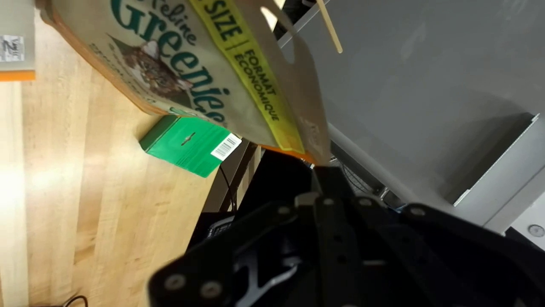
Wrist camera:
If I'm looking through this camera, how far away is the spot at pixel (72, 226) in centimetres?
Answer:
40.3 centimetres
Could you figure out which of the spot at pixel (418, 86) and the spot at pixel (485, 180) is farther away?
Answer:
the spot at pixel (418, 86)
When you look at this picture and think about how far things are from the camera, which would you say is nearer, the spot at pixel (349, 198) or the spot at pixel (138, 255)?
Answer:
the spot at pixel (349, 198)
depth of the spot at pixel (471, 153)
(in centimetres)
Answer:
100.3 centimetres
